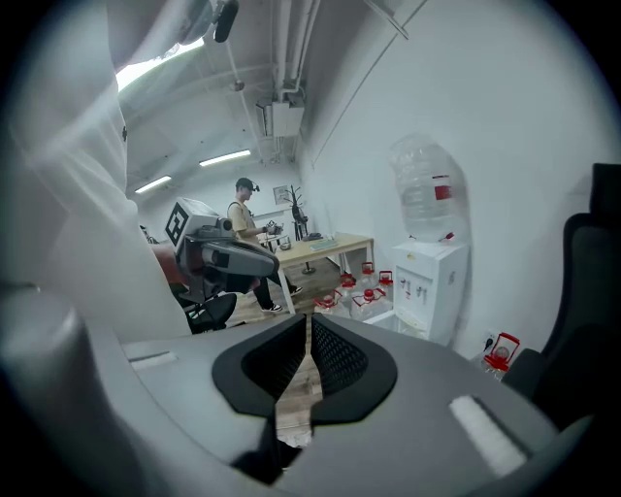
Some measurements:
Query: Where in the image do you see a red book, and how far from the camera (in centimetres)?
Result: I don't see any red book in this image.
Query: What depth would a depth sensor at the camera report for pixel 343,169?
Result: 169 centimeters.
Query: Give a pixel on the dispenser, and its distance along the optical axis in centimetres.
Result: 427,282, 56 centimeters
